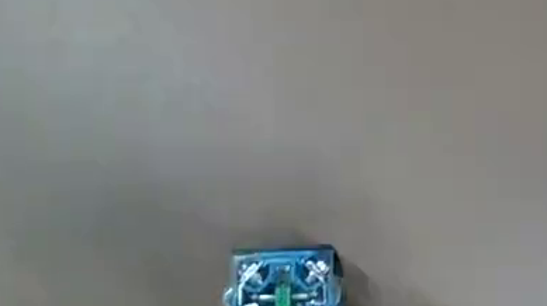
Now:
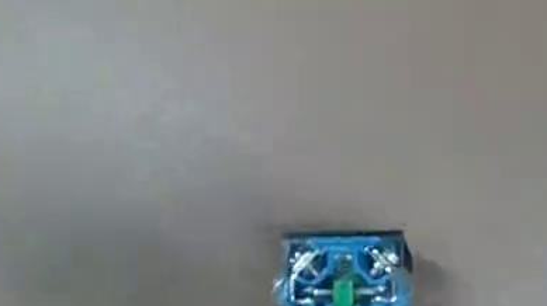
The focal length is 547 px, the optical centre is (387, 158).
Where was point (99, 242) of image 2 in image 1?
[124, 211]
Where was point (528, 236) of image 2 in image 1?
[502, 258]
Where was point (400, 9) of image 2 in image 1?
[418, 39]
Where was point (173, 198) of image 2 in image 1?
[195, 181]
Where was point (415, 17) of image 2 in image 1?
[431, 48]
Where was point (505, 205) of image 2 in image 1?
[487, 228]
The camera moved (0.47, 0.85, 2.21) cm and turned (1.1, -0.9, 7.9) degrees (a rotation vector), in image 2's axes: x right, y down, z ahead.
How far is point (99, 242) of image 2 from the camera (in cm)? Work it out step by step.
In image 1: (124, 211)
Lens distortion: small
Without the rotation = (124, 211) rotated by (-1.1, 0.9, -7.9) degrees = (144, 256)
Shift in x = 144 - 99 = 45 px
Pixels from centre = 144 - 387 = -243 px
Depth = (focal length * move right - pixels from centre * move ahead) / shift = (547 * 0.47 - (-243) * 2.21) / 45 = (257.09 - (-537.03)) / 45 = 794.12 / 45 = 17.6 cm
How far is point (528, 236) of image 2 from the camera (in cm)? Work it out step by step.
In image 1: (502, 258)
Lens distortion: small
Without the rotation = (502, 258) rotated by (-1.1, 0.9, -7.9) degrees = (525, 252)
Shift in y = 252 - 236 = 16 px
Pixels from centre = 252 - 158 = 94 px
Depth = (focal length * move down - pixels from centre * move ahead) / shift = (547 * 0.85 - 94 * 2.21) / 16 = (464.95 - 207.74) / 16 = 257.21 / 16 = 16.1 cm
